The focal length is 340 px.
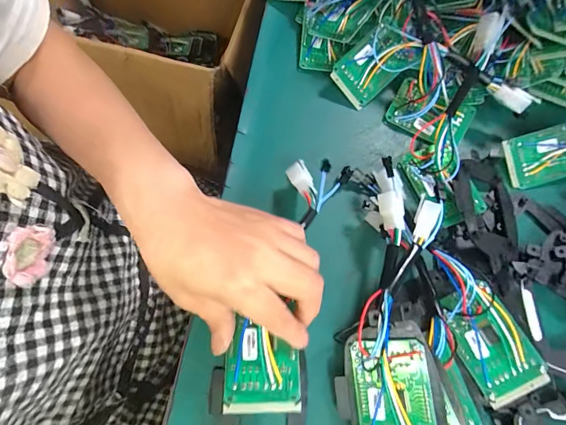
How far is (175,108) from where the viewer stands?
50.4cm

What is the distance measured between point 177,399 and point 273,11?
1.256 ft

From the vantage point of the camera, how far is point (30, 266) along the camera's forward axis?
8.14 inches

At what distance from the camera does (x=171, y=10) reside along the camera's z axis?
1.079m

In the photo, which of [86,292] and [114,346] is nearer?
[86,292]

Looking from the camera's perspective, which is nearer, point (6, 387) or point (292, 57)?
point (6, 387)

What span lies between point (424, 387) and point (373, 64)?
0.278 metres

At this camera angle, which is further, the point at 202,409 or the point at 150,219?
the point at 202,409

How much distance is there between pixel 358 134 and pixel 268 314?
0.686 ft

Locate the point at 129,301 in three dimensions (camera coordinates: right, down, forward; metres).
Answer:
(-0.144, 0.083, 0.317)

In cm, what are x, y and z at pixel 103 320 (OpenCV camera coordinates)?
(-14.5, 8.7, 27.2)

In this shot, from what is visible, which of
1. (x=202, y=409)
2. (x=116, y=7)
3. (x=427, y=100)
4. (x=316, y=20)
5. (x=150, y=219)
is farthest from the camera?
(x=116, y=7)

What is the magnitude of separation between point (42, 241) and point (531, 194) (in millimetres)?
403

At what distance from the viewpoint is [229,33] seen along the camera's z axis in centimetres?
101.9

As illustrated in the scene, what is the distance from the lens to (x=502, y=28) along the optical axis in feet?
0.933

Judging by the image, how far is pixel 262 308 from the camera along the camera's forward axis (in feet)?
0.637

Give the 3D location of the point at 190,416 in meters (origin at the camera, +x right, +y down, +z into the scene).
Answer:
(-0.066, 0.145, 0.240)

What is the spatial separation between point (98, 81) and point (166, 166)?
0.103m

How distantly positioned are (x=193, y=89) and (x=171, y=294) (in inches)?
13.64

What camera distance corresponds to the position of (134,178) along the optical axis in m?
0.198

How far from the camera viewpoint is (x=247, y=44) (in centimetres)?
63.1

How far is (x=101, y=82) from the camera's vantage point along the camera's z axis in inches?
10.13

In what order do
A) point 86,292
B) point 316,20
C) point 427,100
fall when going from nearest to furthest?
point 86,292 < point 427,100 < point 316,20
